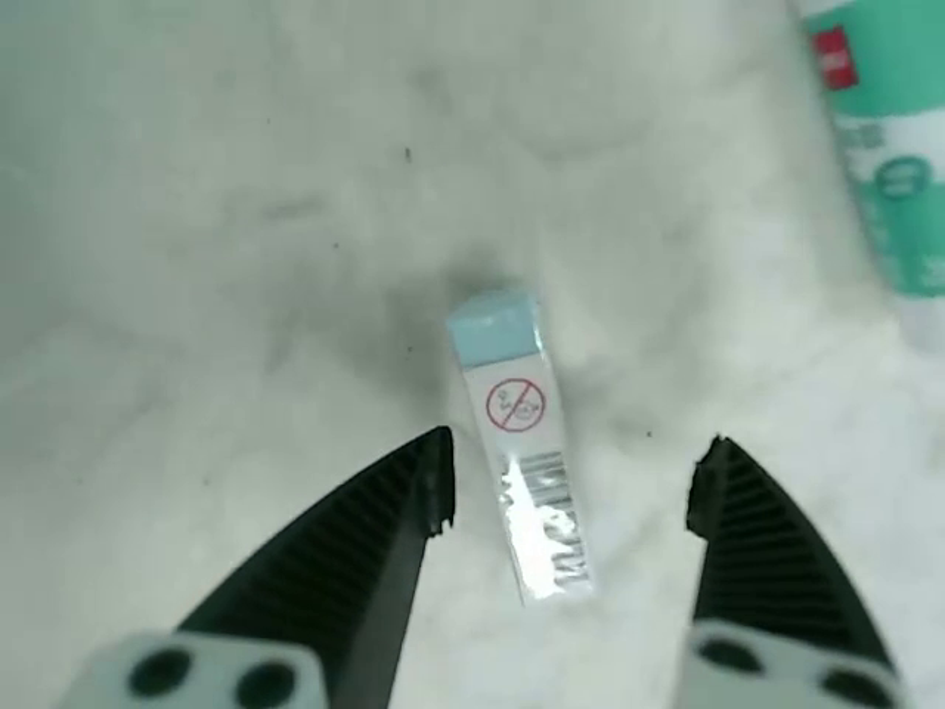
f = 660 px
| width of the small white packet | 0.014 m. |
| the small white packet distance from viewpoint | 0.118 m. |
| the small white packet max extent | 0.060 m. |
